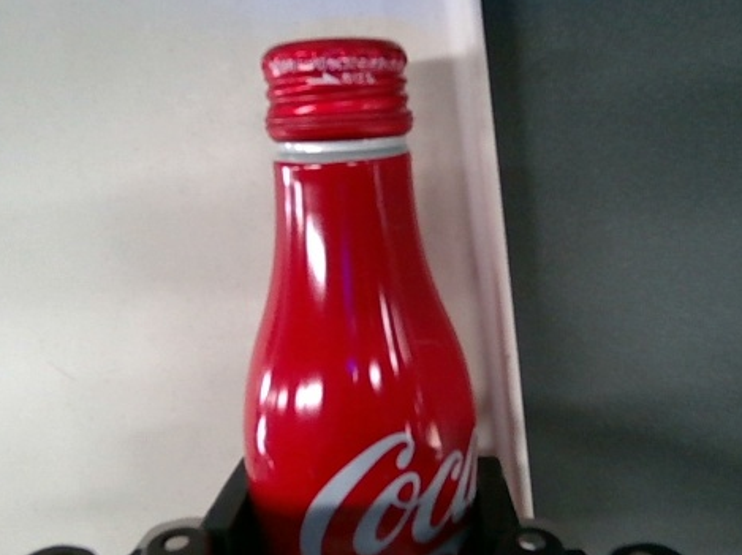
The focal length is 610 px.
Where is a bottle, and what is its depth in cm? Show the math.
Location: (359, 407)
Endpoints: (255, 347), (459, 347)
Size in the image = 459 − 255 = 204 px
Real size ≈ 4.0 cm
Distance = focal length × real size ÷ size in the image = 610 × 4.0 ÷ 204 = 12.0 cm
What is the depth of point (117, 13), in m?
0.162
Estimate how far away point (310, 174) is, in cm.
10.9
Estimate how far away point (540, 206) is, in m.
0.154
